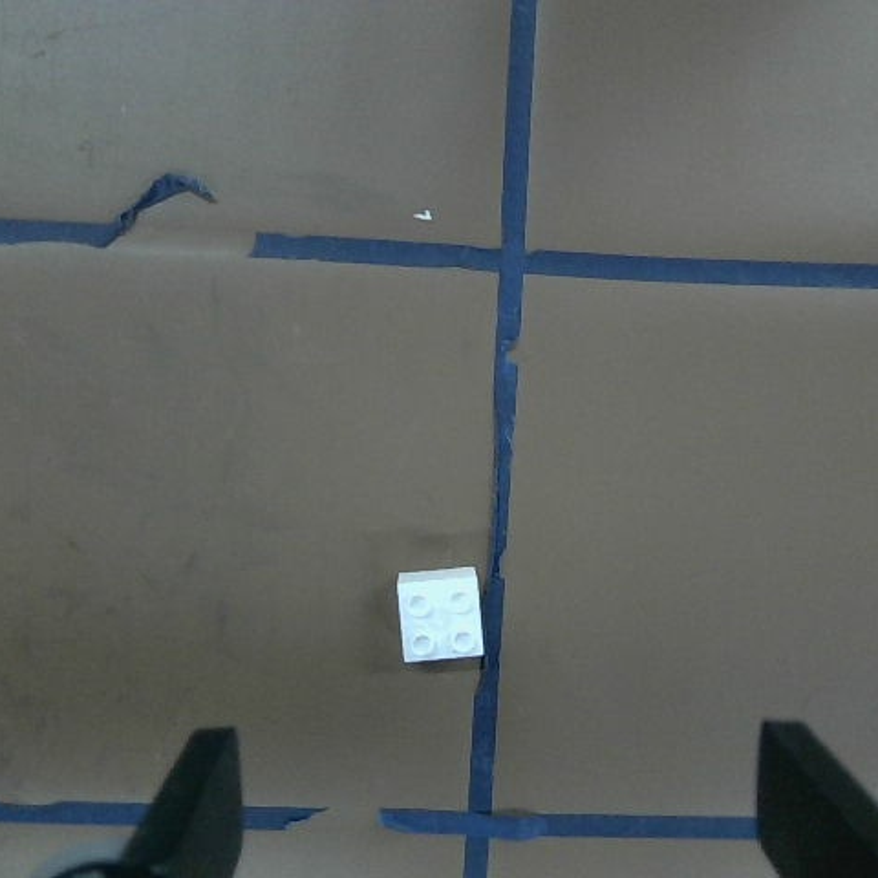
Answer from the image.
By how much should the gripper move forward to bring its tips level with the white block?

Roughly 176 mm.

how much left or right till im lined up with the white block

I'd say 10 mm left.

